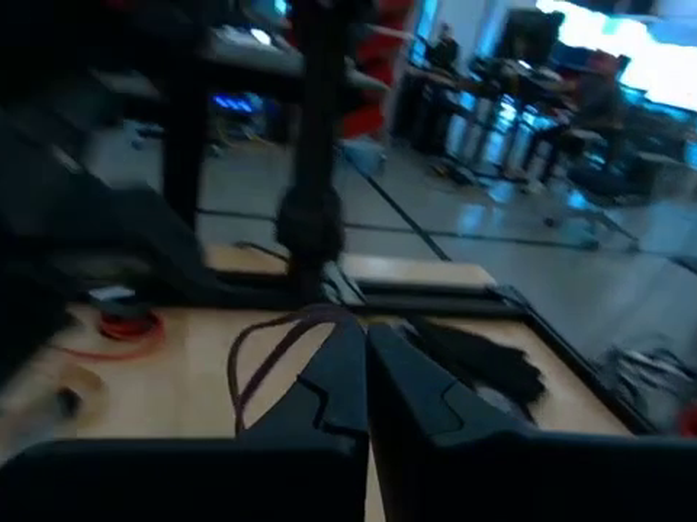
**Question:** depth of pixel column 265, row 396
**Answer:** The photo places pixel column 265, row 396 at a depth of 49.1 cm.

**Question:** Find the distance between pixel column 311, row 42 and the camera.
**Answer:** In this image, the depth of pixel column 311, row 42 is roughly 46.8 cm.

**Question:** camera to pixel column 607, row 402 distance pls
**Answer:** The depth of pixel column 607, row 402 is 62.3 cm.

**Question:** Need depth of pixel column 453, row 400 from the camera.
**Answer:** Pixel column 453, row 400 sits 6.9 cm from the camera.

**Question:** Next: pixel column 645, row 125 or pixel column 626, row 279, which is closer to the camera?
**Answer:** Of the two, pixel column 645, row 125 and pixel column 626, row 279, the one nearest the camera is pixel column 626, row 279.

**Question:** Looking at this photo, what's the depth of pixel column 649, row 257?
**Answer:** The photo places pixel column 649, row 257 at a depth of 374.6 cm.

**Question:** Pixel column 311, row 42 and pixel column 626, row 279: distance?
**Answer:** The 3D distance between pixel column 311, row 42 and pixel column 626, row 279 comes to 335.1 cm.

